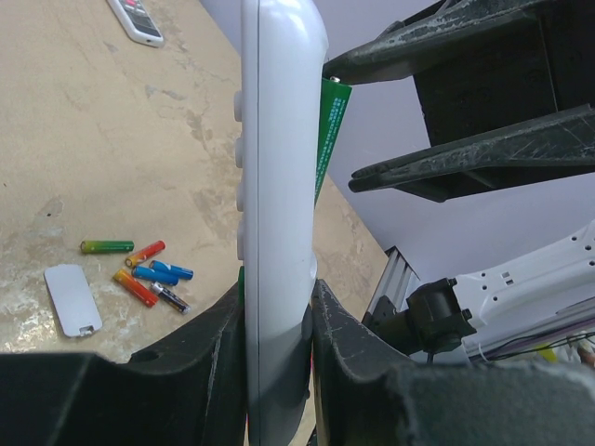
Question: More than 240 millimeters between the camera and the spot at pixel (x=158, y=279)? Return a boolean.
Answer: true

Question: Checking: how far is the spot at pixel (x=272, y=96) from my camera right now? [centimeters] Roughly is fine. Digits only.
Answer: 8

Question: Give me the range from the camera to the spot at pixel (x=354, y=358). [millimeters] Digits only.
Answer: 72

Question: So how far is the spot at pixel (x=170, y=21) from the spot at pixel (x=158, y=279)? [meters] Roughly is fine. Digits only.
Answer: 0.50

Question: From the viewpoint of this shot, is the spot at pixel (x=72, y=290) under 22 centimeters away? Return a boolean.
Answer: false

